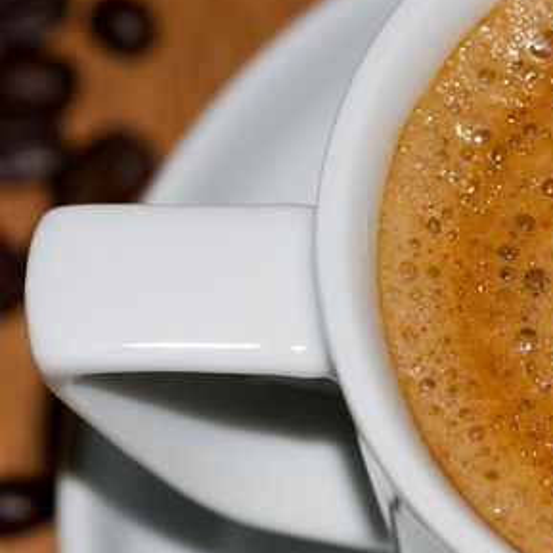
The direct distance between the roasted coffee bean near (106, 171) and the coffee cup handle near (194, 328) works out to 9cm.
In the real world, the longest dimension of the roasted coffee bean near (106, 171) is about 1cm.
Given the roasted coffee bean near (106, 171) and the coffee cup handle near (194, 328), the farther one from the lens is the roasted coffee bean.
